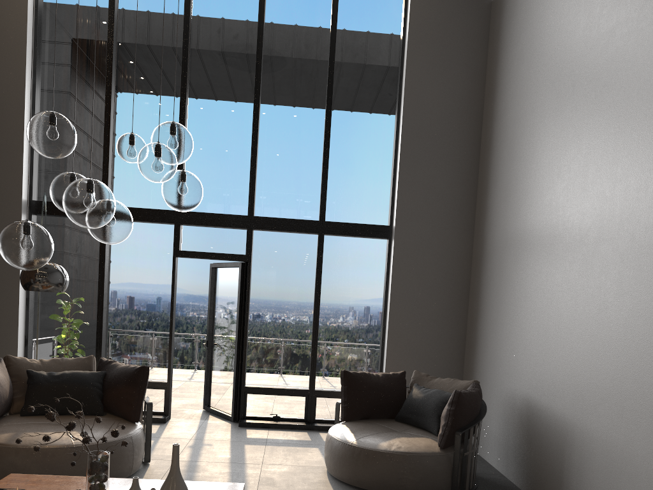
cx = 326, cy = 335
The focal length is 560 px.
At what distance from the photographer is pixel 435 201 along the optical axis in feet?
21.7

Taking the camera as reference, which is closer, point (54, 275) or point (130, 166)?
point (54, 275)

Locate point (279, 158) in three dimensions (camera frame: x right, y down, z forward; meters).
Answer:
(-0.57, -2.14, 6.74)

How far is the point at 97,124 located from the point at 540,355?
5567 mm

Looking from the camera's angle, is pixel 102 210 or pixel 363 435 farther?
pixel 363 435

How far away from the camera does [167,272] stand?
6.74 meters

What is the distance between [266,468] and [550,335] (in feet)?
8.92

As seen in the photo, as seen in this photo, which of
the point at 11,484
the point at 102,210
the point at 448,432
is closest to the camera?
the point at 102,210

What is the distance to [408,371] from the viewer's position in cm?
672

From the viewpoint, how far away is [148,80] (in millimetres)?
6594

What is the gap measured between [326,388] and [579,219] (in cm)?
368

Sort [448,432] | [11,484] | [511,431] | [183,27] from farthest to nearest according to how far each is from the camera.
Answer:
[183,27], [511,431], [448,432], [11,484]

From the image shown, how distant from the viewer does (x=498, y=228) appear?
5848 millimetres

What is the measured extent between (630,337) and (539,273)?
1450 mm

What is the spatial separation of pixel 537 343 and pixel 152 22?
566 centimetres

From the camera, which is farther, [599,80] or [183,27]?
[183,27]

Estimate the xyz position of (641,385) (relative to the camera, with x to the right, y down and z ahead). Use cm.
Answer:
(188, 30, 333)

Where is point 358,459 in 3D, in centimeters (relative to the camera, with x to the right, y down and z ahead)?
(27, 103, 463)

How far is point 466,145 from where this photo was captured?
6595mm

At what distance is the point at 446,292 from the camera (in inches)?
263

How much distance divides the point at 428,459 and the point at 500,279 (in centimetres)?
219

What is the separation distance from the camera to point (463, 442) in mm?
4916

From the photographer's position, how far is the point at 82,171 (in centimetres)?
661
